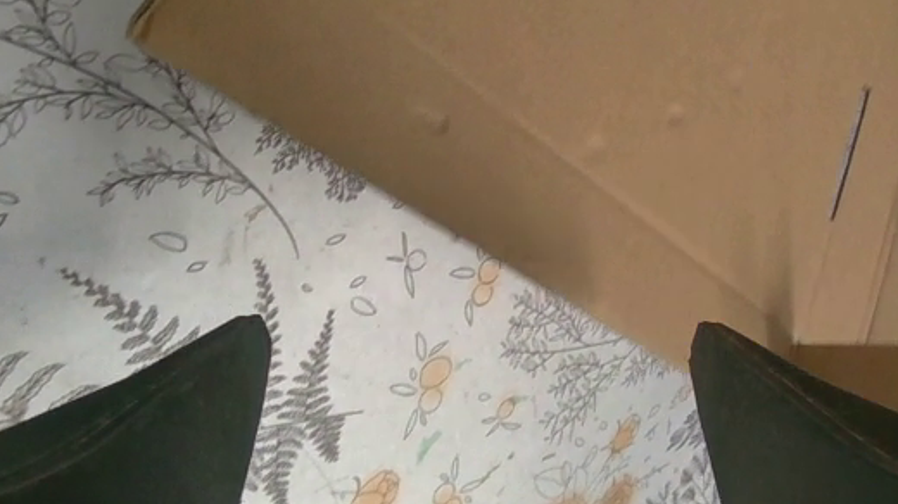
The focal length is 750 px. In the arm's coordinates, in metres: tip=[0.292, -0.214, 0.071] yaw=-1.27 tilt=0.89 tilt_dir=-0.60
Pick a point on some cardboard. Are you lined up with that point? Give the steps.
Cardboard: pixel (563, 14)
Where the gripper would land if it went straight down: (311, 248)
Error right in the picture ~ 0.036 m
Error up in the picture ~ 0.059 m
Picture right, in the arm's axes = (cos(yaw), sin(yaw)) = (cos(-1.27), sin(-1.27)) = (0.296, -0.955)
Picture up, in the arm's axes = (-sin(yaw), cos(yaw)) = (0.955, 0.296)
Move = error right * picture right + error up * picture up = 0.036 * (0.296, -0.955) + 0.059 * (0.955, 0.296) = (0.067, -0.017) m
New position = tip + move = (0.292, -0.214) + (0.067, -0.017) = (0.359, -0.231) m
Length of the move = sqrt(0.067**2 + (-0.017)**2) = 0.069 m
Lined up (within 0.02 m)? 0.069 >= 0.02, so no
